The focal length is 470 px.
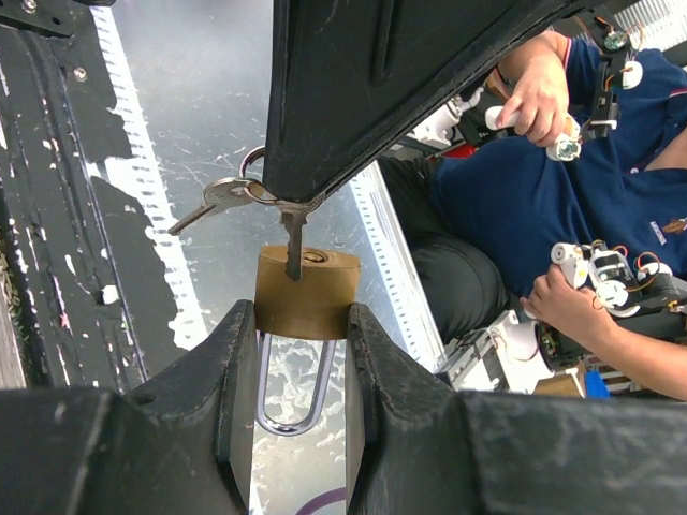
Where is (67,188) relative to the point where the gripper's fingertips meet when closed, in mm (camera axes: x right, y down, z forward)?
(-179, -68, 162)

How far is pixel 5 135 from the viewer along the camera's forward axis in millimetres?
286

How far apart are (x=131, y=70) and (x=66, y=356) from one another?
0.259 metres

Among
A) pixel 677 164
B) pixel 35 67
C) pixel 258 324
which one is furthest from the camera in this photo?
pixel 677 164

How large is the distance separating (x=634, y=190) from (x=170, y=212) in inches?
33.74

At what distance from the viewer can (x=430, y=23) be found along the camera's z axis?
95 millimetres

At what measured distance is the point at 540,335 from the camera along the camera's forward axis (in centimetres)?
89.1

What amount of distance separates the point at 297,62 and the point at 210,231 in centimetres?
32.8

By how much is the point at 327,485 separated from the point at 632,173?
2.628ft

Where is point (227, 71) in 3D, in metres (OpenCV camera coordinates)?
(-0.132, -0.210, 0.515)

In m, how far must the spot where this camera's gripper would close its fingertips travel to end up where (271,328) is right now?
0.013

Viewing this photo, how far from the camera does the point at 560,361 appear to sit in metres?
0.884

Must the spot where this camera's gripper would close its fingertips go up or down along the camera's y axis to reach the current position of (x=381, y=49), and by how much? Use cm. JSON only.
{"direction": "up", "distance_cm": 6.2}

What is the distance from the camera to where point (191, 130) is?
17.09 inches

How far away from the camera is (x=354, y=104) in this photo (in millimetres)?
102

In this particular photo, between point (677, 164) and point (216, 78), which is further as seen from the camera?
point (677, 164)

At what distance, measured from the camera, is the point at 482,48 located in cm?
9.3

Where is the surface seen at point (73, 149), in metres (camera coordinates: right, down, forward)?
(-0.198, -0.079, 0.322)

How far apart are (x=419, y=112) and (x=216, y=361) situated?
0.224ft

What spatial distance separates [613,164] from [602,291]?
0.232 metres

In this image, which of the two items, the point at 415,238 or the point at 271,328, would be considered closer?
the point at 271,328

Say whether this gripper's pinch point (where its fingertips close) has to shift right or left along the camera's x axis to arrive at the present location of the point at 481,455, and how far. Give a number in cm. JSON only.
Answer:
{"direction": "right", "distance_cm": 2.7}

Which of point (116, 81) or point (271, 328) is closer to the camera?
point (271, 328)

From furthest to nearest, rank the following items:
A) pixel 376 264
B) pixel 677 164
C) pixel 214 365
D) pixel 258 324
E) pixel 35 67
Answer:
pixel 677 164 → pixel 376 264 → pixel 35 67 → pixel 258 324 → pixel 214 365

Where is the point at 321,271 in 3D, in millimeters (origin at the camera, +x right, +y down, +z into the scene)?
(-6, 4, 130)

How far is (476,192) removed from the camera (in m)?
0.988

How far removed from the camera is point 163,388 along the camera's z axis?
0.253 ft
